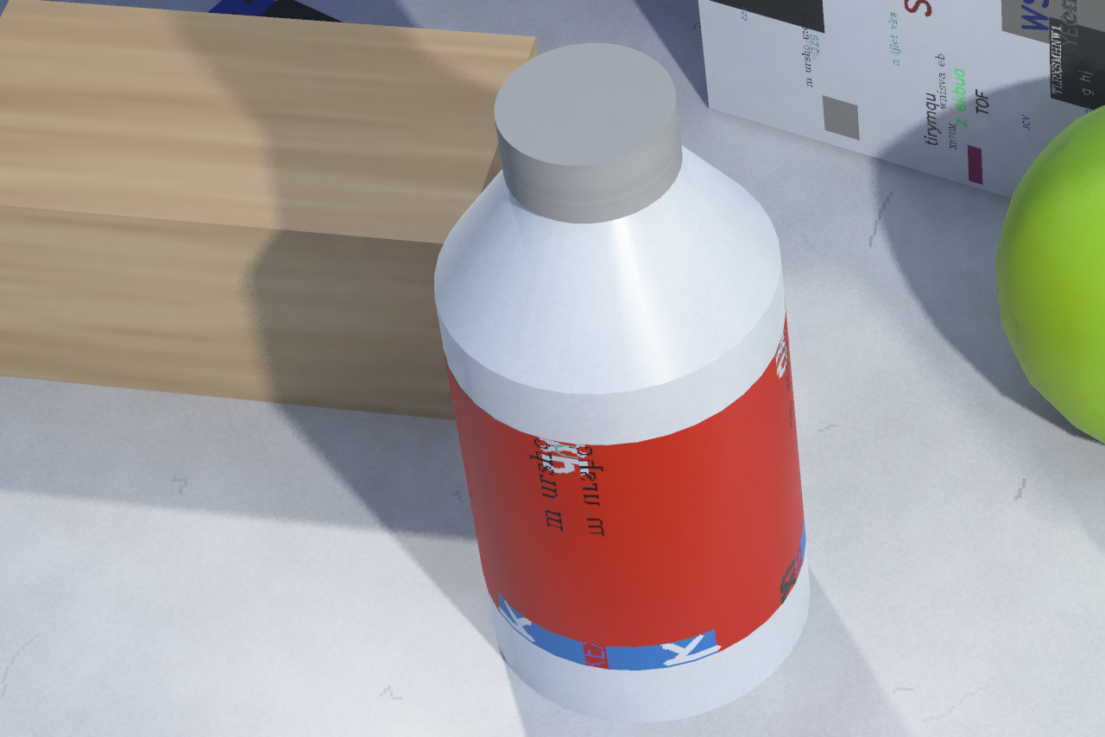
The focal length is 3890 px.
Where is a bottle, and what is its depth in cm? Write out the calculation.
Position in the image: (624, 399)
Edge pixels: (452, 399), (790, 365)
Size in pixels = √((790 − 452)² + (399 − 365)²) = 340 px
Real size ≈ 5.8 cm
Depth = focal length × real size / size in pixels = 3890 × 5.8 / 340 = 66.4 cm
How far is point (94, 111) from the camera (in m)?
0.764
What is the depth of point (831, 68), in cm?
79.0
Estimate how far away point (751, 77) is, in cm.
80.4
